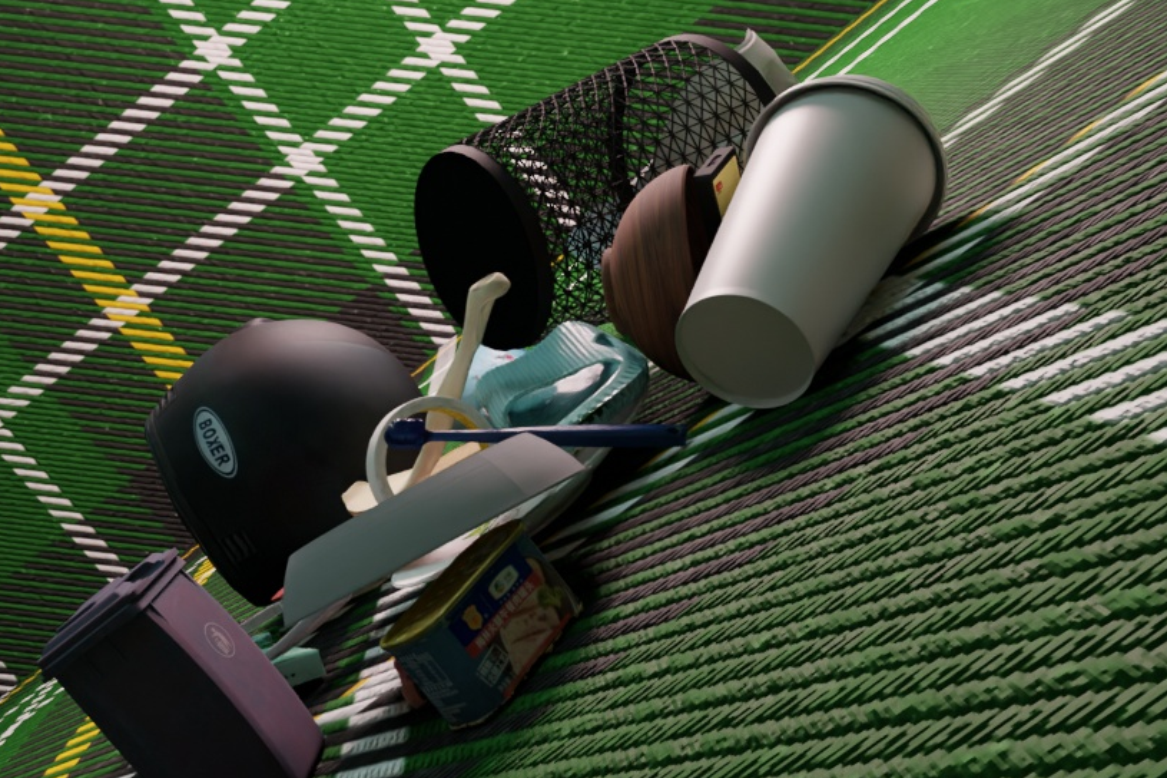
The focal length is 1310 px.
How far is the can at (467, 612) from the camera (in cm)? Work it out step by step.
Edge pixels: (548, 561), (408, 702)
Actual size across the line of sight ~ 10.2 cm
Size in pixels = sqrt((548 - 408)**2 + (702 - 561)**2) = 199 px
Depth = focal length * actual size / size in pixels = 1310 * 10.2 / 199 = 67.1 cm
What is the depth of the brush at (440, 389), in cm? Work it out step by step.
Edge pixels: (504, 275), (357, 513)
Actual size across the line of sight ~ 20.3 cm
Size in pixels = sqrt((504 - 357)**2 + (513 - 275)**2) = 280 px
Depth = focal length * actual size / size in pixels = 1310 * 20.3 / 280 = 95.0 cm
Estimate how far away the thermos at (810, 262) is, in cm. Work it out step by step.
Edge pixels: (906, 92), (693, 379)
Actual size across the line of sight ~ 21.9 cm
Size in pixels = sqrt((906 - 693)**2 + (379 - 92)**2) = 357 px
Depth = focal length * actual size / size in pixels = 1310 * 21.9 / 357 = 80.4 cm
